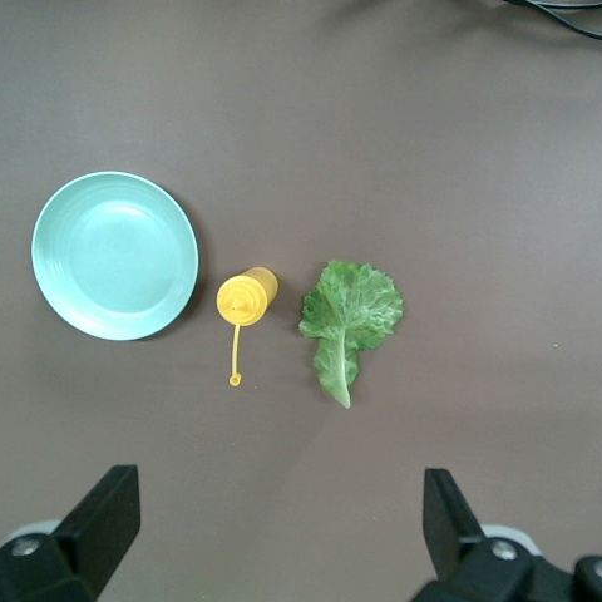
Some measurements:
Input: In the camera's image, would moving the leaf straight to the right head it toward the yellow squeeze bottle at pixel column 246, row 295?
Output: no
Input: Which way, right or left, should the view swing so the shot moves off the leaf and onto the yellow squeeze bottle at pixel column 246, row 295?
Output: left
